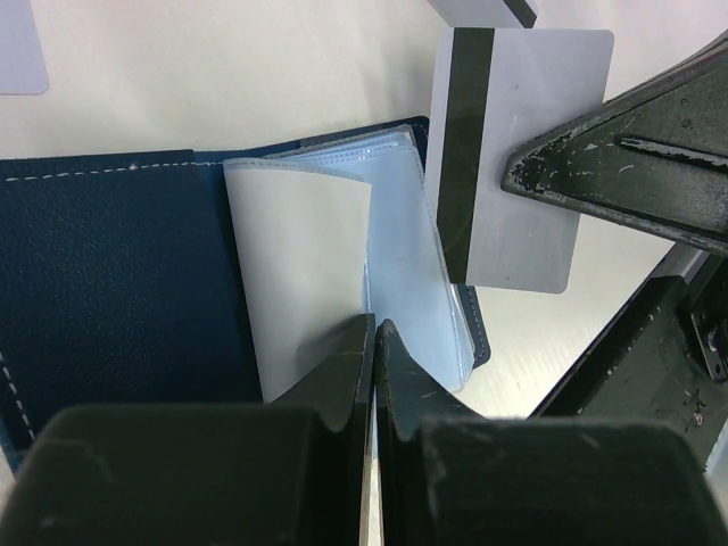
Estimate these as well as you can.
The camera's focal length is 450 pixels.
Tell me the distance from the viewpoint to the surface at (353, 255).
It's about 13.3 centimetres away.

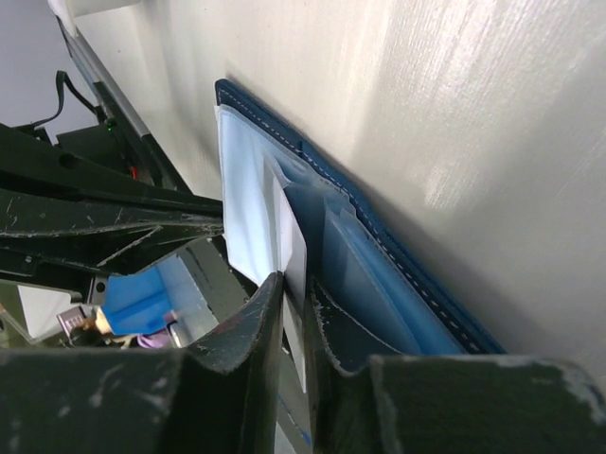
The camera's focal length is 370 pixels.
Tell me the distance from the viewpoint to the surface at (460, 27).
It's about 6.6 centimetres away.

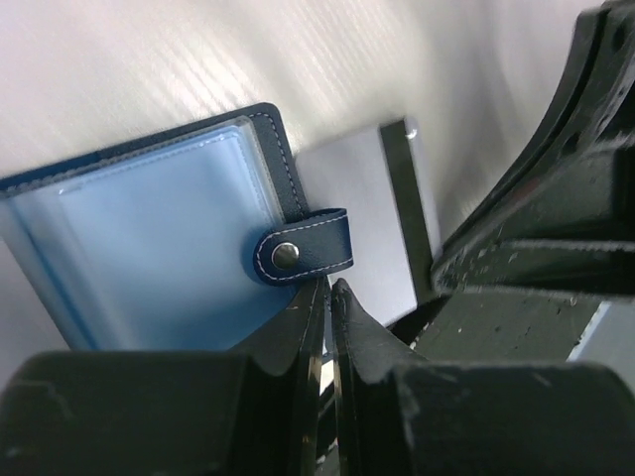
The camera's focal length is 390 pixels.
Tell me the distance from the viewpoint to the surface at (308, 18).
It's about 13.9 centimetres away.

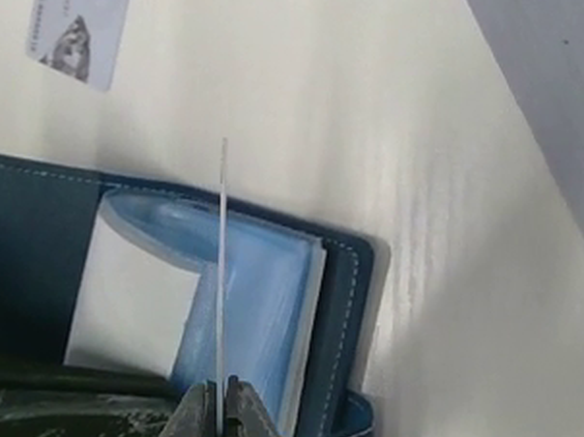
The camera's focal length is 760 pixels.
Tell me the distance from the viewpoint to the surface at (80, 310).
It's about 24.6 centimetres away.

